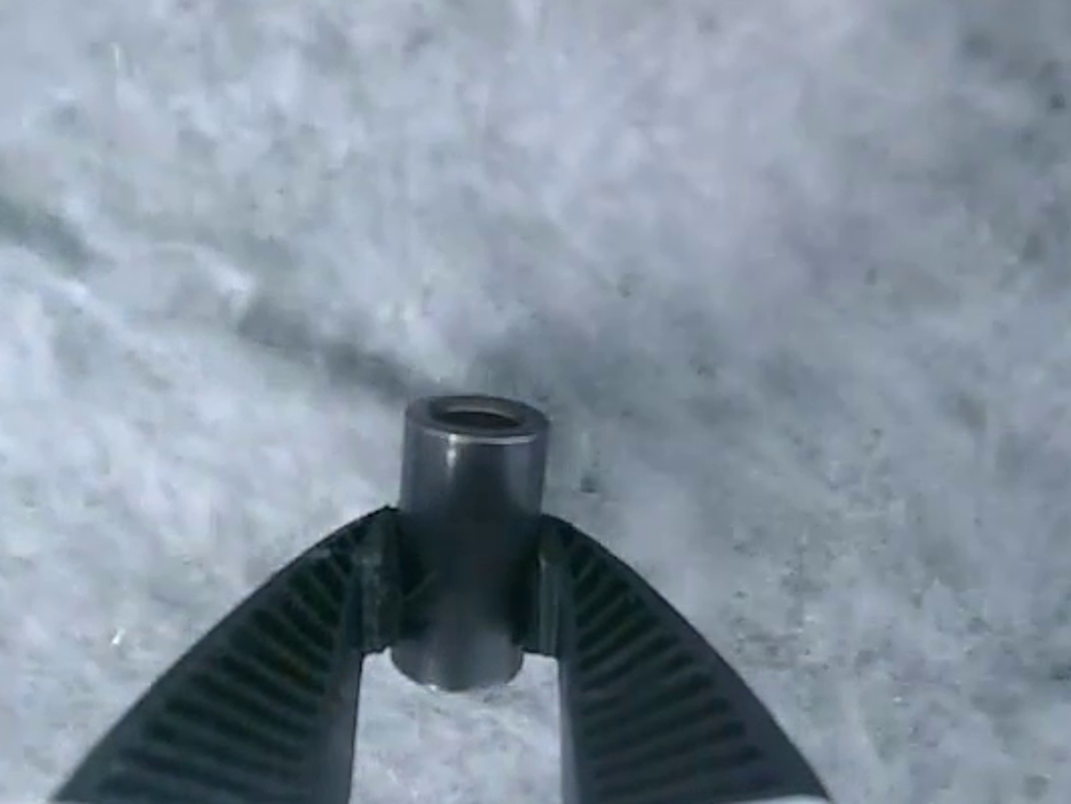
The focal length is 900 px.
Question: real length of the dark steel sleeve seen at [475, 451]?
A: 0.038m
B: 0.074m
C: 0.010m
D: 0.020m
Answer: A

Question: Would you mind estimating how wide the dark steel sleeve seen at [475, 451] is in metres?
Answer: 0.017m

